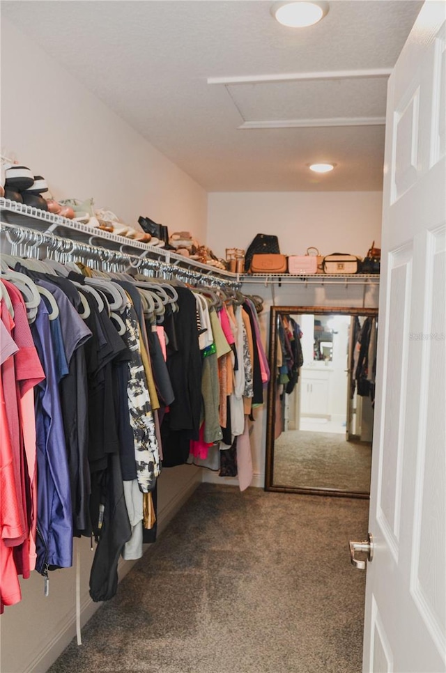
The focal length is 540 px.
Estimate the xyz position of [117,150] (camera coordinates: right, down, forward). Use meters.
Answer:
(-0.56, -0.99, 2.87)

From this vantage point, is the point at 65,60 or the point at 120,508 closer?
the point at 120,508

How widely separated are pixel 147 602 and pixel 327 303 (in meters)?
2.75

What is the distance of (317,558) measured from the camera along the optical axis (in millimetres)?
3242

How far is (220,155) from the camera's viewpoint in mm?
3551

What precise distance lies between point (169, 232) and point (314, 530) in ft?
7.46

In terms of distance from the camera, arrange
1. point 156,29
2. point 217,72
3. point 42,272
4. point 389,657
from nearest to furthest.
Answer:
point 389,657 → point 42,272 → point 156,29 → point 217,72

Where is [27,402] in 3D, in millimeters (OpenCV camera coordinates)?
(-486, 164, 1334)

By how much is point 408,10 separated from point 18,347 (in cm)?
164

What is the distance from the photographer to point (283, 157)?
3555 millimetres

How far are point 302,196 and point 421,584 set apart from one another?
408 centimetres

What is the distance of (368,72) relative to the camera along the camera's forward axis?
7.39 ft

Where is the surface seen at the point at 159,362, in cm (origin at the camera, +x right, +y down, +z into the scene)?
(-24, 10, 201)

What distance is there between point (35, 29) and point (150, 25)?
1.44ft

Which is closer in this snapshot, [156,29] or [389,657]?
[389,657]

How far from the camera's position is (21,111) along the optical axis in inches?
80.2

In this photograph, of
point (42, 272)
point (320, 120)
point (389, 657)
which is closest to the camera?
point (389, 657)

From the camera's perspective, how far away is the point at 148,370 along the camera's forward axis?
1.89m

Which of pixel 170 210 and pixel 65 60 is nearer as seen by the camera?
pixel 65 60

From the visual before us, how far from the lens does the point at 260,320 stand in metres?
4.61

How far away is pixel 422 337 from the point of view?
87cm

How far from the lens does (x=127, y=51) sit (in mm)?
2131

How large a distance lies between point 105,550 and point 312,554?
1960 millimetres
